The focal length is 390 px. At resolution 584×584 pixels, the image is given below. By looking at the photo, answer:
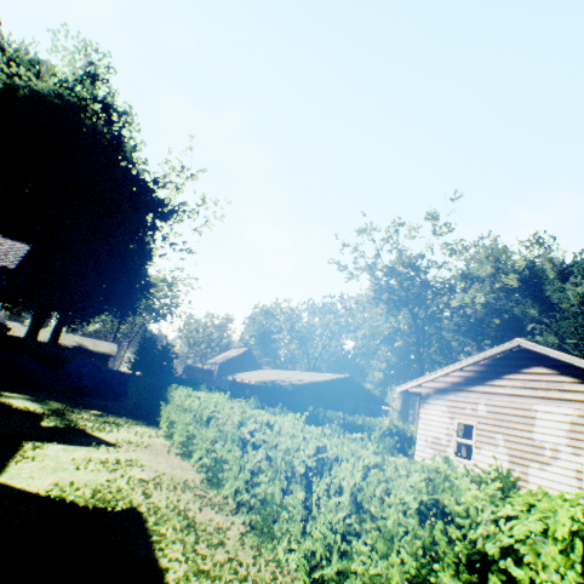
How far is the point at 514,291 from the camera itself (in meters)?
66.3

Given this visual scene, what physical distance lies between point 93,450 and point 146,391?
461 inches

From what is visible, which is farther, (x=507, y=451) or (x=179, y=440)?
(x=179, y=440)

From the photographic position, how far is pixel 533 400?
1308cm

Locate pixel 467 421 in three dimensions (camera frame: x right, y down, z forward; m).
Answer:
(7.18, 5.25, 15.24)

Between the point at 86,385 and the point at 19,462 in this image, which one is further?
the point at 86,385

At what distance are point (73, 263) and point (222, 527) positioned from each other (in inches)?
2077

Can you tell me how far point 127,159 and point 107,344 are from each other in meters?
36.8

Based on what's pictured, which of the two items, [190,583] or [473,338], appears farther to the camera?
[473,338]

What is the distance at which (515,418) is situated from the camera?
13478mm

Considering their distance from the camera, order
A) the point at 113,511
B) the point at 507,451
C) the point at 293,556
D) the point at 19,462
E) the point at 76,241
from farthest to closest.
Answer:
the point at 76,241 → the point at 507,451 → the point at 19,462 → the point at 113,511 → the point at 293,556

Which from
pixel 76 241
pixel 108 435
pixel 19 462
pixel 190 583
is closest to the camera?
pixel 190 583

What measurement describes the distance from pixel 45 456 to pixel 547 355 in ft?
53.1

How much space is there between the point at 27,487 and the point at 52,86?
127ft

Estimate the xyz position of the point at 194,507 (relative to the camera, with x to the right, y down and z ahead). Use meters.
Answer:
(-2.22, 5.00, 9.24)

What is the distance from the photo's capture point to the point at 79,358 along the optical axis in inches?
1366

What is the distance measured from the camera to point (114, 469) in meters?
11.2

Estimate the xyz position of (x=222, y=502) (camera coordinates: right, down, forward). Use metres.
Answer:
(-1.67, 5.22, 9.80)

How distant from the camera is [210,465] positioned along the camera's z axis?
439 inches

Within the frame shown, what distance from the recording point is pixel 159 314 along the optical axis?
270ft

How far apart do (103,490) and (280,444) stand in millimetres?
4296

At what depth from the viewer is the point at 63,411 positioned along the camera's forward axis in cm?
1923

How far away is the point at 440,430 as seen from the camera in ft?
53.4
